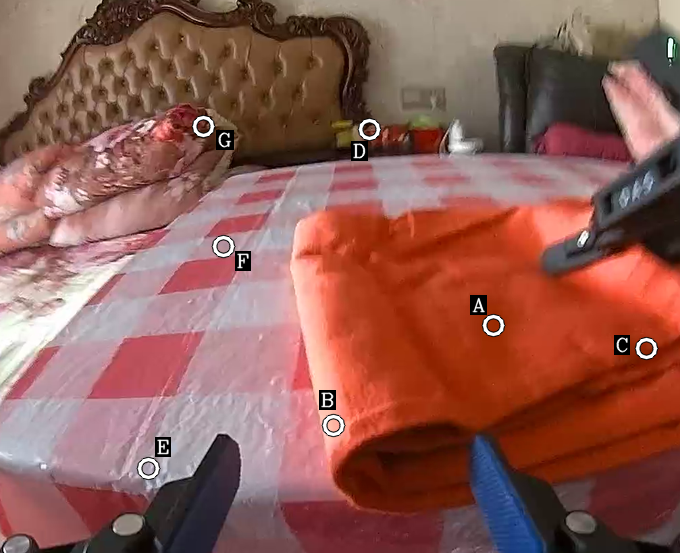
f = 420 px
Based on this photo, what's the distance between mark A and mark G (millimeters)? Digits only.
1364
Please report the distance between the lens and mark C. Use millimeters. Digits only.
130
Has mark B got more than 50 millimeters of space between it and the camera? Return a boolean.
true
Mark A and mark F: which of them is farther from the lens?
mark F
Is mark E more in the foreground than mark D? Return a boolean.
true
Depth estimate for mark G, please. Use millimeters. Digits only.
1305
